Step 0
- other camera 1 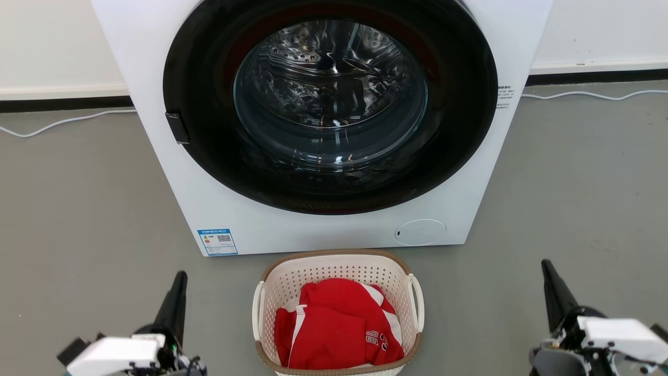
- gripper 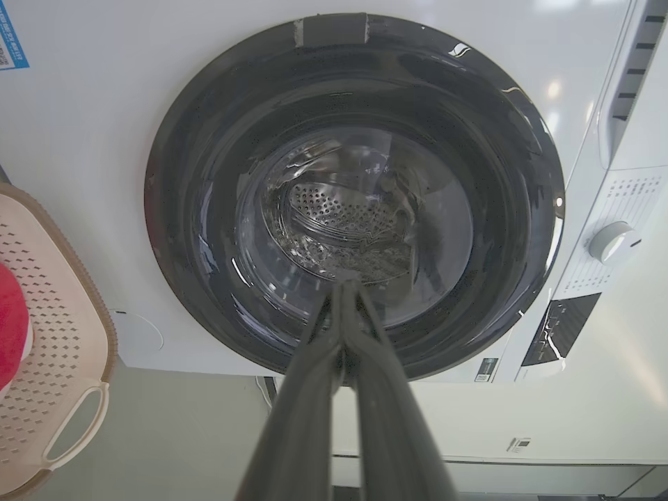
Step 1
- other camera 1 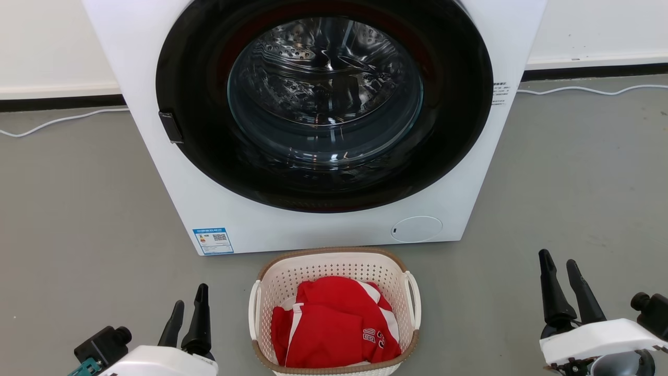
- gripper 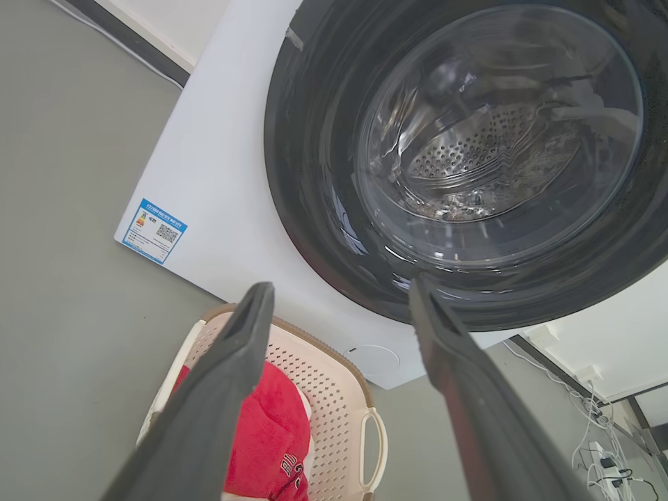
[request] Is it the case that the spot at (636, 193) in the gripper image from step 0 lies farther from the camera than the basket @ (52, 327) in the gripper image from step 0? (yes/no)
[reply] no
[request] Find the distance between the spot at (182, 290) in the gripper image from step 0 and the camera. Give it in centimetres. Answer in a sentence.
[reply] Its depth is about 46.4 centimeters.
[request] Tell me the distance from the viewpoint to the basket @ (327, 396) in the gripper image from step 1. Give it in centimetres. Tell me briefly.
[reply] Approximately 56.6 centimeters.
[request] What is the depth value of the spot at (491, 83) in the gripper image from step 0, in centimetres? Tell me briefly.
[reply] 28.9 centimeters or so.
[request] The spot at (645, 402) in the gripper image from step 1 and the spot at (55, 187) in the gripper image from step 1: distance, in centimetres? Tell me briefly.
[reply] Somewhere around 249.4 centimeters.
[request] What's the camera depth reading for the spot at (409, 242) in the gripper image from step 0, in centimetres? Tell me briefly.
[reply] Roughly 44.9 centimeters.
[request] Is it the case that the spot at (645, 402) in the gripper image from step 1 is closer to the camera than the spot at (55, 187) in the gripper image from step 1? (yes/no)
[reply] no
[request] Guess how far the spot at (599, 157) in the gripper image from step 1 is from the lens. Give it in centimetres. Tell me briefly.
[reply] 36.1 centimeters from the camera.
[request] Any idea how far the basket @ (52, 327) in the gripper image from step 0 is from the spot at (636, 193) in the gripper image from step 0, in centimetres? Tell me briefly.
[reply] About 74.3 centimeters.
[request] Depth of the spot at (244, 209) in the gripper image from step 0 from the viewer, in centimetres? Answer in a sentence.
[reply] It's about 42.0 centimeters away.
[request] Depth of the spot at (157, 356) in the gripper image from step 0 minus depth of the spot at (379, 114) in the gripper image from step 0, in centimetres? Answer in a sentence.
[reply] Depth difference is 31.2 centimeters.
